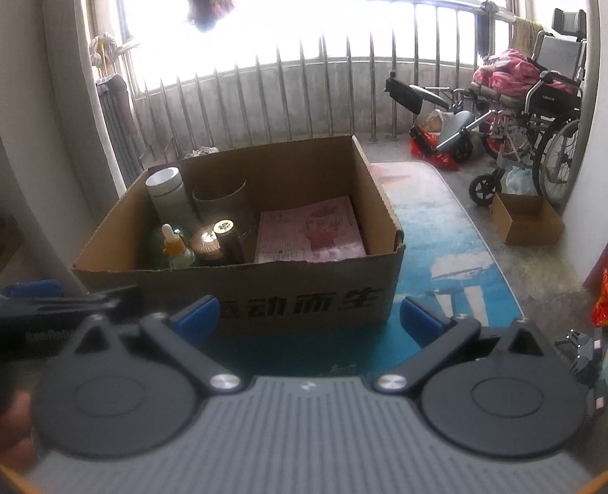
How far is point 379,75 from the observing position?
1623 millimetres

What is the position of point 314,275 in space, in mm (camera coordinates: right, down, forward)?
(2, 25, 191)

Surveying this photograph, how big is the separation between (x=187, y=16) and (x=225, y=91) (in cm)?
76.5

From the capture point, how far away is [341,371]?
232 millimetres

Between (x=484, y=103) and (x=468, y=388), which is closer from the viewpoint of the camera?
(x=468, y=388)

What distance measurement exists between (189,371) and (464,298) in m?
0.293

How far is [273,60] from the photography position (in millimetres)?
1623

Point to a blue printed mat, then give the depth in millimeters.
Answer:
(448, 243), 341 millimeters

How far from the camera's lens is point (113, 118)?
1.201 metres

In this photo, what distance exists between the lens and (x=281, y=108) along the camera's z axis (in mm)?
1850

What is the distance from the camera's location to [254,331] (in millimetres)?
263

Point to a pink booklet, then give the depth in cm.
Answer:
(308,232), 35.9 cm

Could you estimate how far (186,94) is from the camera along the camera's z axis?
1.794 metres

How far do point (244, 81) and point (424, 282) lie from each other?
193.3 centimetres

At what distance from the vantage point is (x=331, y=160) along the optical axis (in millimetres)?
394

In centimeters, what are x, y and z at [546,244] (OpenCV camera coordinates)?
(109.3, 2.6, 97.6)

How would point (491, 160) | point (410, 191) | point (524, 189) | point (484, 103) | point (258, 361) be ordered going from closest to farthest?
point (258, 361), point (410, 191), point (524, 189), point (484, 103), point (491, 160)

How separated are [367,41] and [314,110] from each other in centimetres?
62.6

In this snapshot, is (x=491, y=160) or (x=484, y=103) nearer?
(x=484, y=103)
